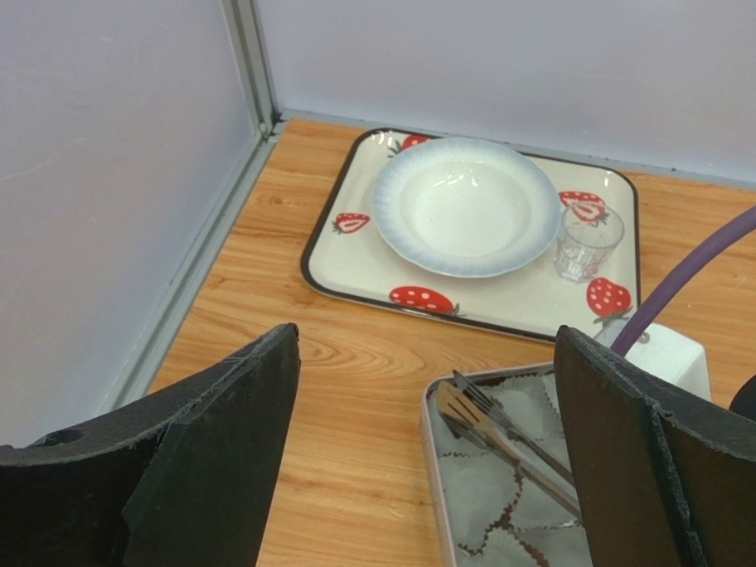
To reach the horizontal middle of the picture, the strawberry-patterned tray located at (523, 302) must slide left.
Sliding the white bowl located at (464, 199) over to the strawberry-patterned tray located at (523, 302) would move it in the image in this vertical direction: down.
